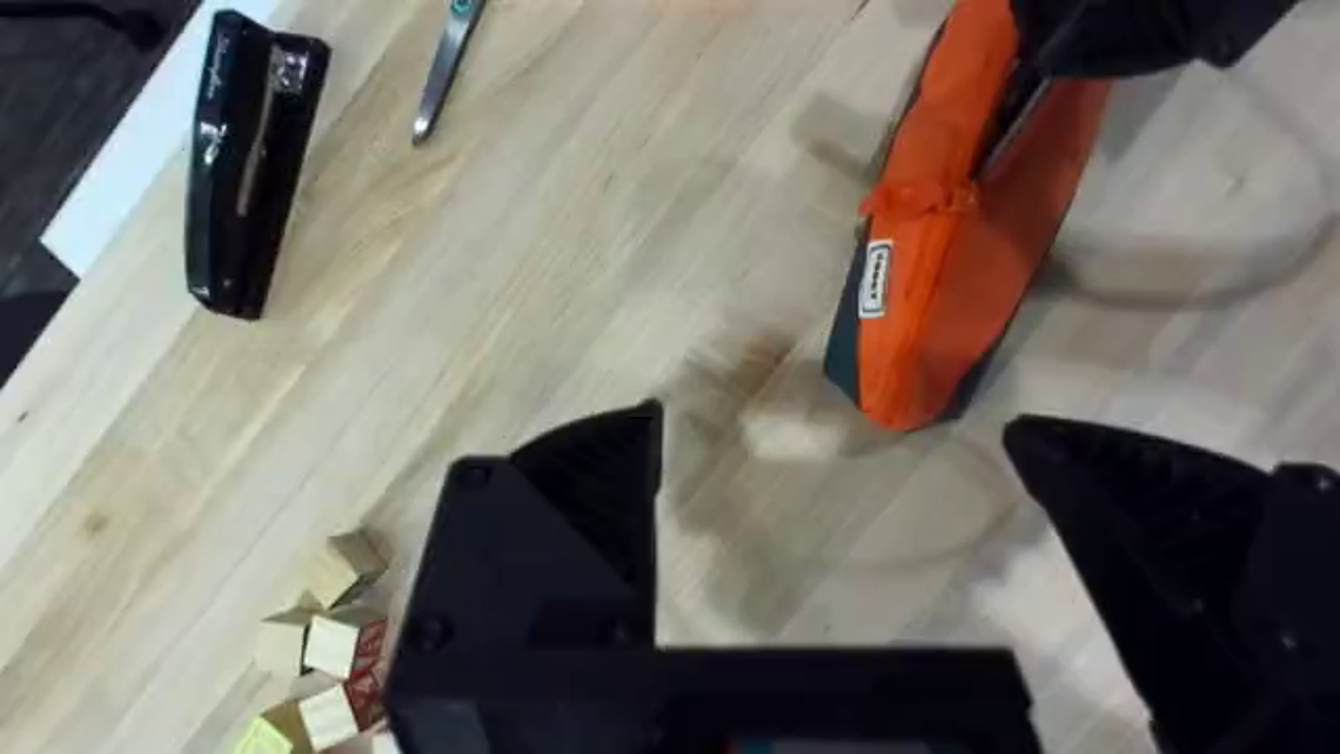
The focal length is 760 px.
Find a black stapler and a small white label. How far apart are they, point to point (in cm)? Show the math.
Black stapler: pixel (262, 80), depth ~ 46.2 cm
Small white label: pixel (882, 248), depth ~ 35.4 cm
Difference in the image plane ~ 36.5 cm
Depth difference = 46.2 - 35.4 = 10.8 cm
Total distance = sqrt(difference in the image plane**2 + depth difference**2) = sqrt(36.5**2 + 10.8**2) = 38.1 cm
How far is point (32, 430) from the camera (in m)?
0.527
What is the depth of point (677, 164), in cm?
44.3
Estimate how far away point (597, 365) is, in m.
0.443
